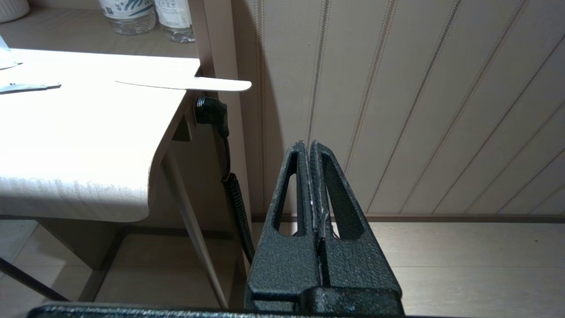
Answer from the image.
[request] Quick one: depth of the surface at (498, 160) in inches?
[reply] 36.8
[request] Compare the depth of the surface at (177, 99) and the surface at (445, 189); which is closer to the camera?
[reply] surface at (177, 99)
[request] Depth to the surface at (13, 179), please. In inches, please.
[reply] 10.4
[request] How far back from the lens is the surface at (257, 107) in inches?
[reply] 29.1
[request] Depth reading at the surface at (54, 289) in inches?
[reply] 34.6
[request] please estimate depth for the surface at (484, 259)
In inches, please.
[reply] 41.7
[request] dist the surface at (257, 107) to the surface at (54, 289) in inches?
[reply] 33.8
